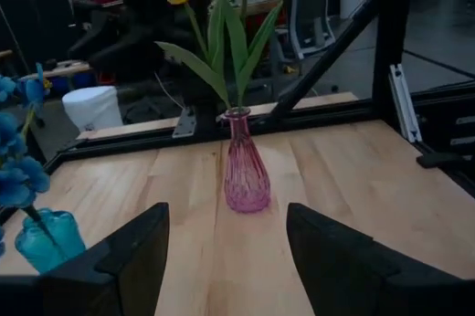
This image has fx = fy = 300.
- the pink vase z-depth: 16 in
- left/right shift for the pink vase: Right: 2 in
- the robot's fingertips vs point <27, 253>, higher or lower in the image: Higher
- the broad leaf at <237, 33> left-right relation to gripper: Right
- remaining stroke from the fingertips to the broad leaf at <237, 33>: 9 in
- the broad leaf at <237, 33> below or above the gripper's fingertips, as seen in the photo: Above
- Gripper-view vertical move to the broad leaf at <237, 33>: Up
